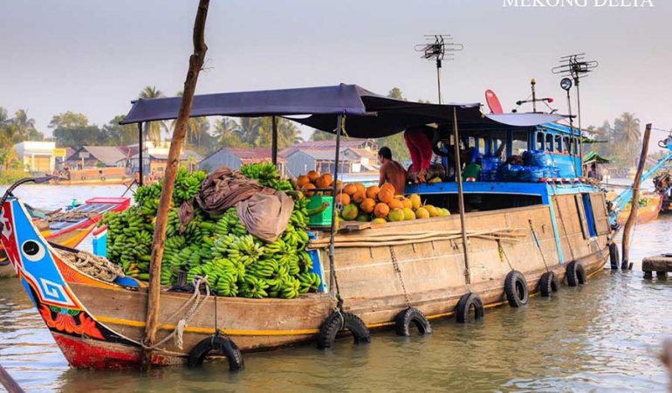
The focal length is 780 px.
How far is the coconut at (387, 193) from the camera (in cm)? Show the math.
Edges: (387, 182), (387, 203)
Actual size ≈ 26.4 cm
Size in the image = 203 − 182 = 21 px
Depth = focal length × actual size ÷ size in the image = 780 × 26.4 ÷ 21 = 980.6 cm
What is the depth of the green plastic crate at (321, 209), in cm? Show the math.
Edges: (319, 195), (319, 226)
Actual size ≈ 35.4 cm
Size in the image = 226 − 195 = 31 px
Depth = focal length × actual size ÷ size in the image = 780 × 35.4 ÷ 31 = 890.7 cm
